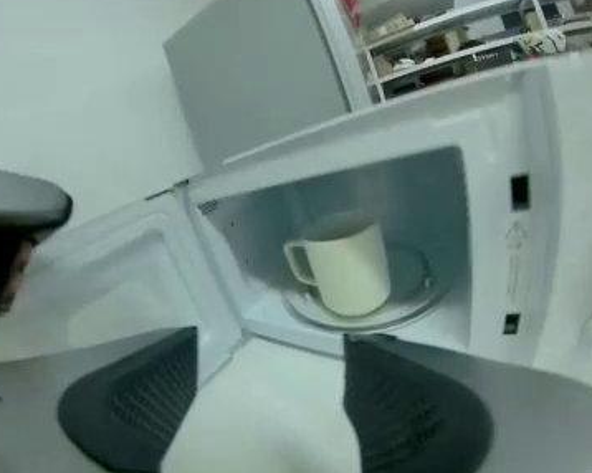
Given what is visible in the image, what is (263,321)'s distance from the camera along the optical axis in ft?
1.107

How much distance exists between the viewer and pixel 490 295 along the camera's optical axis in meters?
0.164

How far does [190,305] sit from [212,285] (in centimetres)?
3.8

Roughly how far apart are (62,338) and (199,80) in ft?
2.394

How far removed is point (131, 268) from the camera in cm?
23.9

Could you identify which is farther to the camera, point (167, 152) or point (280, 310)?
point (167, 152)

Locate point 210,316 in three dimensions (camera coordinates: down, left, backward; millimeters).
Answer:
(109, 112, -316)

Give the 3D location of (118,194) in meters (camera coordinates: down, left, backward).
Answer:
(-0.119, 0.533, -0.631)

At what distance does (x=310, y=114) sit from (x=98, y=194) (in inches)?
25.00

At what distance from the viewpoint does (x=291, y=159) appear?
0.191 meters

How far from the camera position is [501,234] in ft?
0.464

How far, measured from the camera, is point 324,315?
318 millimetres

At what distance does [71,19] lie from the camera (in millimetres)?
438

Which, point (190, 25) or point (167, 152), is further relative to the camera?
point (167, 152)

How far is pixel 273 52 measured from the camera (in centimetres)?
52.0

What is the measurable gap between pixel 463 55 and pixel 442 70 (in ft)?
2.036

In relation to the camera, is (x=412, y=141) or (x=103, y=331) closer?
(x=412, y=141)

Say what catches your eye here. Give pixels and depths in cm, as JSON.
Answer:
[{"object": "round plate", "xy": [409, 308], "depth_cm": 28.7}]
